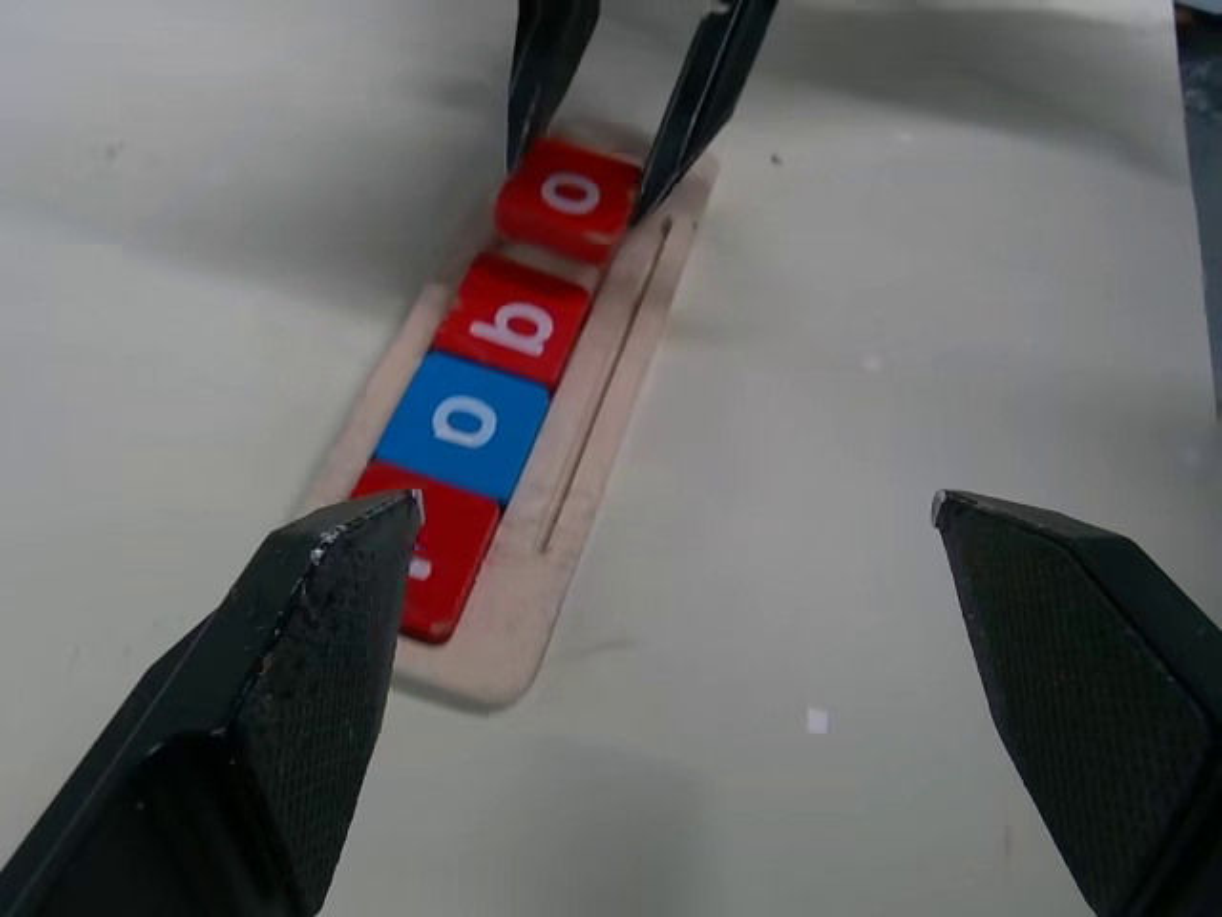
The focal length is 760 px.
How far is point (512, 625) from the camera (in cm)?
15.6
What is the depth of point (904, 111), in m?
0.247
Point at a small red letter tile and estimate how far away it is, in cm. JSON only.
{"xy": [569, 195], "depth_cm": 19.1}
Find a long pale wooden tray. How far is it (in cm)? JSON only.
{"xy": [485, 667], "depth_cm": 15.1}
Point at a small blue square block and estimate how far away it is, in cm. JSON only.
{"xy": [464, 425], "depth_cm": 17.1}
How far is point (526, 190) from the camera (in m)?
0.190
